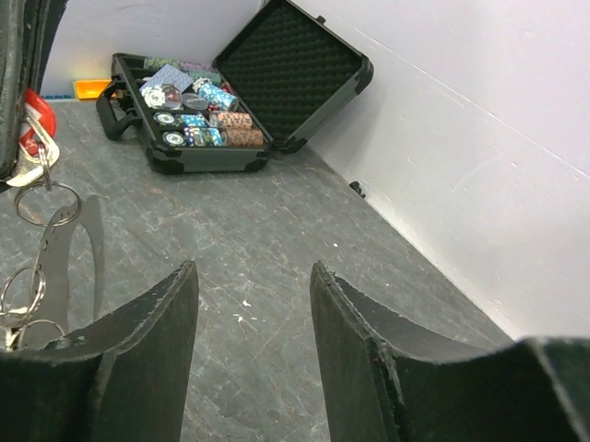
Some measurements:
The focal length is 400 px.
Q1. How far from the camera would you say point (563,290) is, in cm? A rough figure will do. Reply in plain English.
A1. Roughly 59 cm from the viewpoint.

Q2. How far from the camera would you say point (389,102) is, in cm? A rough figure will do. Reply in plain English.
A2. Roughly 73 cm from the viewpoint.

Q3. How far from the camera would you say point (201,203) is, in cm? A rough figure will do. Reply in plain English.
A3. Roughly 60 cm from the viewpoint.

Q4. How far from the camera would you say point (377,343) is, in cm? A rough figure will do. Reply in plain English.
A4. Roughly 8 cm from the viewpoint.

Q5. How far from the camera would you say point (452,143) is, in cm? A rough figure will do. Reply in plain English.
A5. Roughly 66 cm from the viewpoint.

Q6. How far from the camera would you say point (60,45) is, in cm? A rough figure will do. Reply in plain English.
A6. Roughly 68 cm from the viewpoint.

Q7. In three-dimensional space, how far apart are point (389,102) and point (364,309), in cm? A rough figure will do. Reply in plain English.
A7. They're about 69 cm apart.

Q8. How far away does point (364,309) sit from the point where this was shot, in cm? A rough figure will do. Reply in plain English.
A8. I'd say 10 cm.

